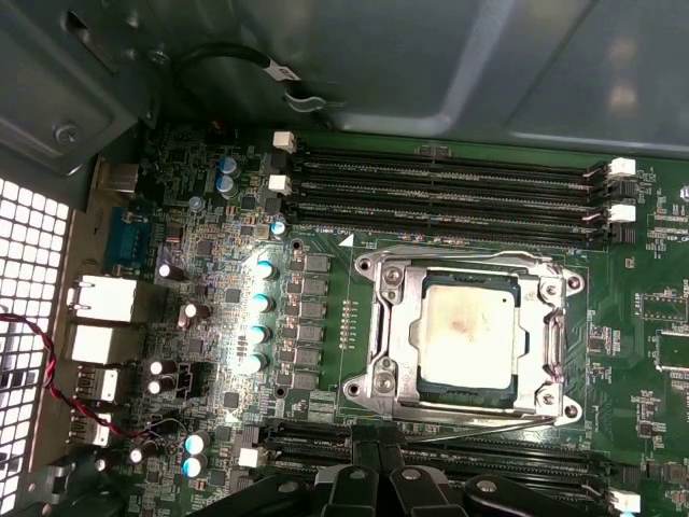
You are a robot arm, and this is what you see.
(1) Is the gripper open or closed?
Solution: The gripper looks closed.
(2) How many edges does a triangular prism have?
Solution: Nine edges
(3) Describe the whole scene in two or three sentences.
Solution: A green circuit board is mounted inside a grey metal computer case, with a silver processor clamped in its socket and long black memory slots above and below it. Ports line the left side near a perforated metal panel, where a twisted red and black wire runs. The black fingers of a gripper reach in from the bottom of the view.
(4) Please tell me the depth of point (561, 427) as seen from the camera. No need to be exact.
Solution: 7 inches
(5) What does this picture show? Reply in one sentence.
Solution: It shows the inside of a computer case, with a green motherboard holding a processor in a metal socket frame and a black gripper at the bottom edge.
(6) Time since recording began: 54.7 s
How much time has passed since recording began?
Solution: 54.7 seconds have passed.
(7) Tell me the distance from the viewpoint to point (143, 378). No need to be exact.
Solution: 7 inches
